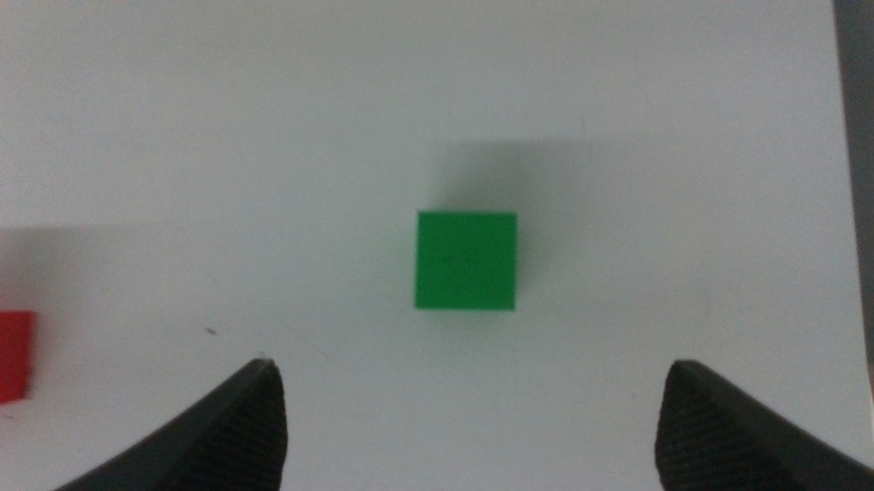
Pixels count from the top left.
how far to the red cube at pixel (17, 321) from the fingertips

12 inches

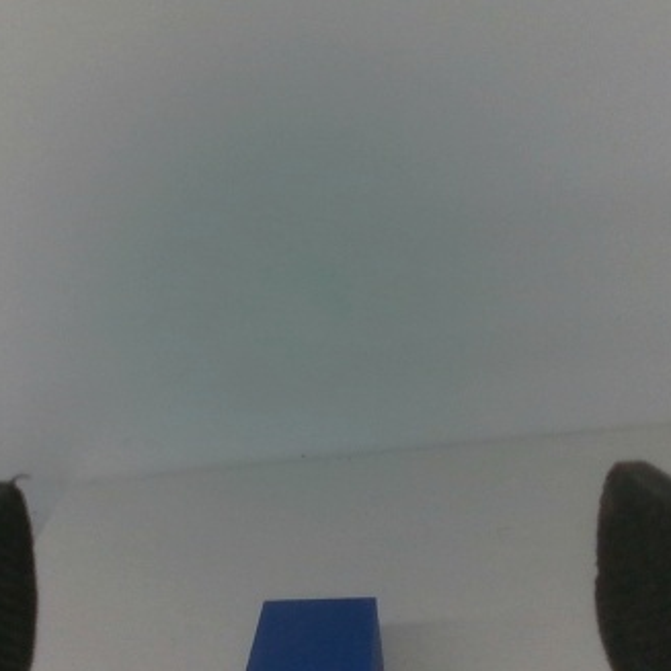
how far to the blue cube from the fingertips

11 inches

